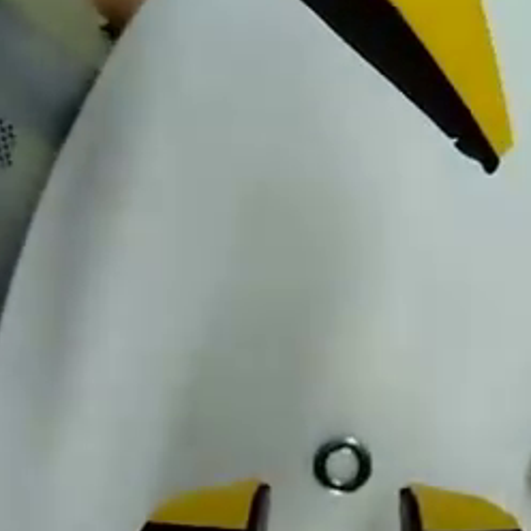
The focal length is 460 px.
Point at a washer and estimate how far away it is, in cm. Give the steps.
Location: (343, 465)
Endpoints: (313, 465), (371, 465)
Span in the image = 371 - 313 = 58 px
Physical span ≈ 1.9 cm
Distance from the camera = focal length × physical span / span in the image = 460 × 1.9 / 58 = 15.1 cm
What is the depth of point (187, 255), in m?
0.161
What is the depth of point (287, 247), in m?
0.160
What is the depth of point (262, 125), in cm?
17.0
